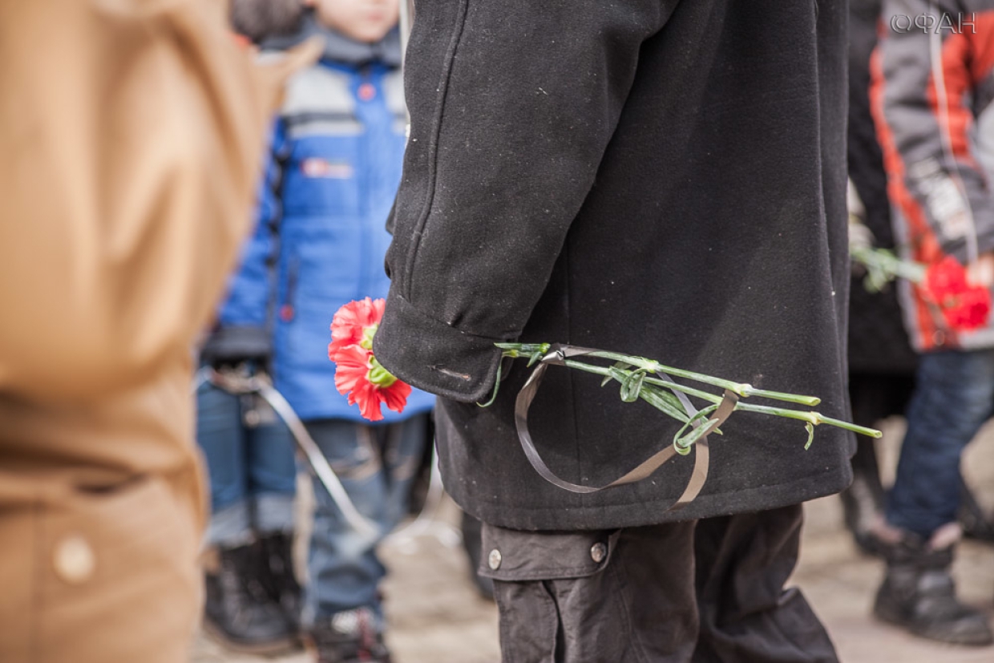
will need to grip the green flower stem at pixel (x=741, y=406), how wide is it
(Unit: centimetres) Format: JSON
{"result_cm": 0.6}
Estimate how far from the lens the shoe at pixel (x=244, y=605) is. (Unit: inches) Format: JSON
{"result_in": 109.9}
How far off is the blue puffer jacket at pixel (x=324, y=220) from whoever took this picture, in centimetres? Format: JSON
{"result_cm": 270.6}
